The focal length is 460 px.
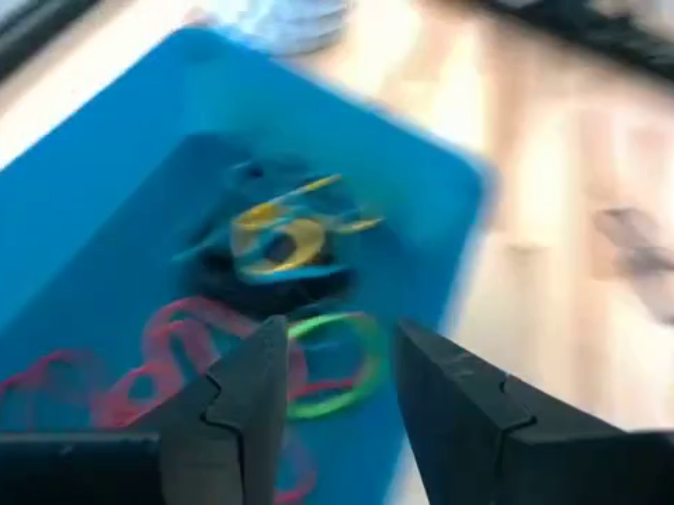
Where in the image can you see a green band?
(330, 368)

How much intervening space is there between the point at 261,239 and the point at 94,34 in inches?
8.63

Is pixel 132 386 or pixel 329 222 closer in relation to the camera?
pixel 132 386

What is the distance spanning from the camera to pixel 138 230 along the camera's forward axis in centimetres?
24.2

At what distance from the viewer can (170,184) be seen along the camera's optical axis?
0.866 ft

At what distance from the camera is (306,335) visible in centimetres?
21.7

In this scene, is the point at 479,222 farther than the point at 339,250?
No

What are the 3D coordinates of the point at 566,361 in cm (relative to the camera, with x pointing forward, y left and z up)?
(27.8, -13.5, -6.4)

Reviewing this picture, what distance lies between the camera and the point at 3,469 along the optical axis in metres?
0.033

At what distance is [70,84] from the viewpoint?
282 mm

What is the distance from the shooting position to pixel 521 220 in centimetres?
33.0

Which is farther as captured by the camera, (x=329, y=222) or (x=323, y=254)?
(x=329, y=222)

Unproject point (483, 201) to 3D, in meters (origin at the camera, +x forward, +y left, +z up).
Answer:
(0.233, -0.072, 0.025)

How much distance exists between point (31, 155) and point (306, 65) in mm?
231

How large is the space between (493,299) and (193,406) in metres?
0.253

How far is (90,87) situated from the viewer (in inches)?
11.20

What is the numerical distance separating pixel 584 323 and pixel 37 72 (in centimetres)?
38.6

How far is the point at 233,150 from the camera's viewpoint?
0.941ft
